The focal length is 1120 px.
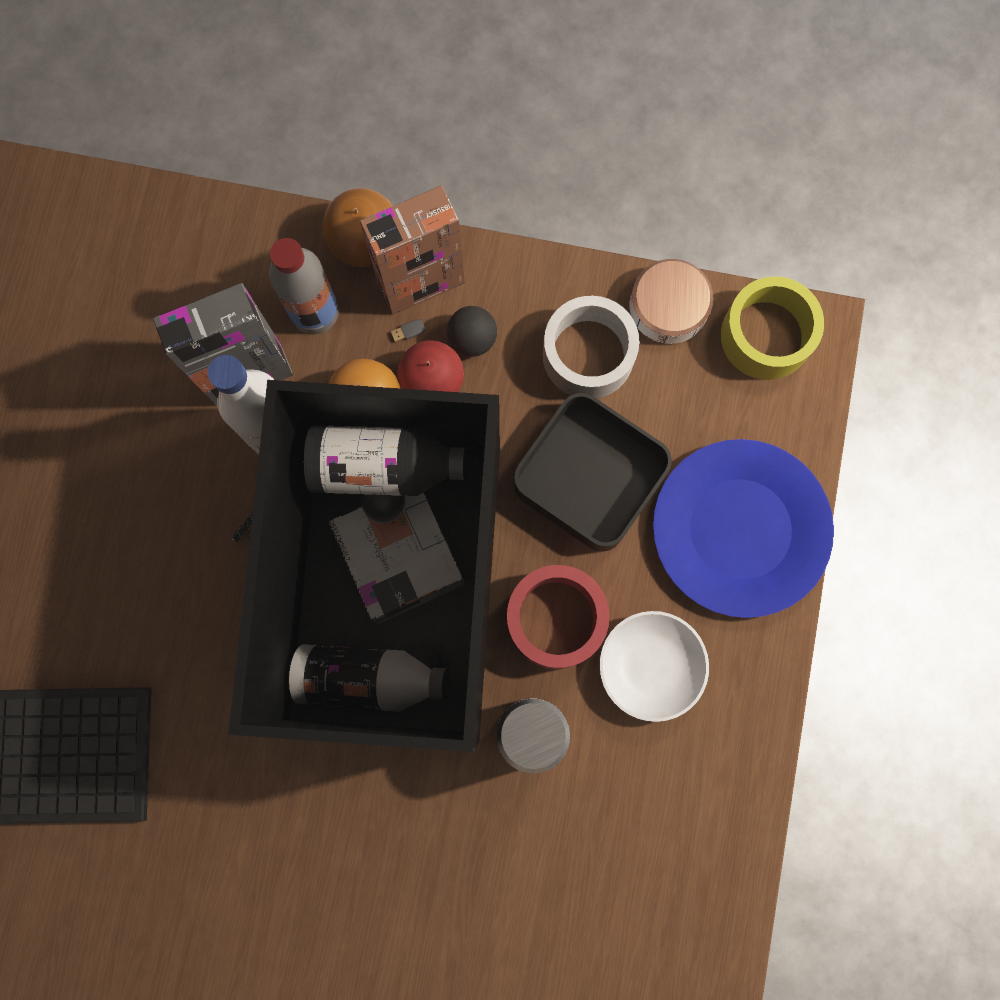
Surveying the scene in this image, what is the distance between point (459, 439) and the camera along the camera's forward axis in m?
1.10

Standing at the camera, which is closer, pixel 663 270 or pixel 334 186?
pixel 663 270

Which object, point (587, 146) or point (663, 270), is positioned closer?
point (663, 270)

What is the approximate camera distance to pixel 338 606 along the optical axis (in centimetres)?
114.6

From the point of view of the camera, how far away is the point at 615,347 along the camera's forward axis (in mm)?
1197

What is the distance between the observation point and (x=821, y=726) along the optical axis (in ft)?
6.01

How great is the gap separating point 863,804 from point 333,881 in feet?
3.41

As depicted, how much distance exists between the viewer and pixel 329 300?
3.768ft

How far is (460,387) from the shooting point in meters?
1.16

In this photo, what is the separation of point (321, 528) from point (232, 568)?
0.10 meters

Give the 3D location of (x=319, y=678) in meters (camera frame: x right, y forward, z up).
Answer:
(-0.172, 1.067, -0.170)

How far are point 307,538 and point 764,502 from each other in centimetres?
47.4

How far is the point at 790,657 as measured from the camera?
1.14 m

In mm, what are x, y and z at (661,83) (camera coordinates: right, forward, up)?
(293, 2032, 756)

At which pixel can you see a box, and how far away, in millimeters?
(219, 335), 1017 millimeters

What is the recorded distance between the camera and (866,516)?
189.2 cm

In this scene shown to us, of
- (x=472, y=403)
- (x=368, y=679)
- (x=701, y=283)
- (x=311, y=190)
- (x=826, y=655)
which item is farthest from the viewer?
(x=311, y=190)

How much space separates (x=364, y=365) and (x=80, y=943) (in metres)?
0.63
